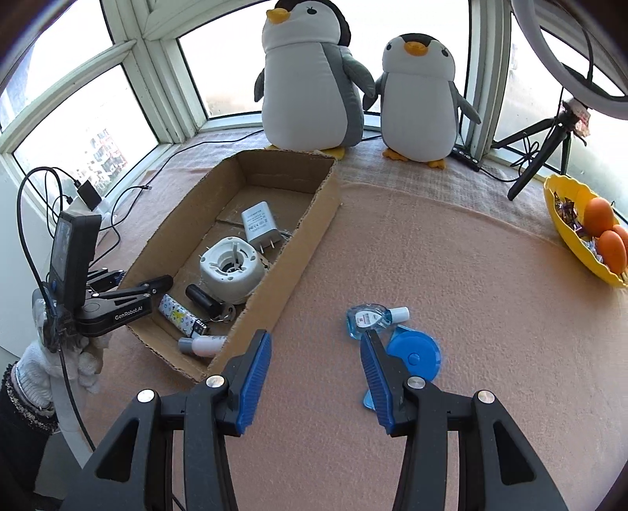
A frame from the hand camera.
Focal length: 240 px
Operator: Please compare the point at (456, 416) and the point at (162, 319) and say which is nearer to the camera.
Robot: The point at (456, 416)
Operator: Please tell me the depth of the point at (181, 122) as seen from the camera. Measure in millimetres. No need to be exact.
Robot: 495 millimetres
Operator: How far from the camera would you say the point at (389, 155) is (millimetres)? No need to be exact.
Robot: 345 millimetres
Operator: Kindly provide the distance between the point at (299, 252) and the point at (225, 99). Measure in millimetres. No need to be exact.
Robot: 541 millimetres
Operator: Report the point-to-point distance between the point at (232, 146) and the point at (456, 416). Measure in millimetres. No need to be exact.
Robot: 556 millimetres
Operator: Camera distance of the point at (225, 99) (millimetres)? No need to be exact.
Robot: 474 millimetres
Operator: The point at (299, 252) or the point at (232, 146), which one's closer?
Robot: The point at (299, 252)
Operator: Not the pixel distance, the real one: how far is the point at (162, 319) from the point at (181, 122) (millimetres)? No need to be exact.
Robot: 563 millimetres
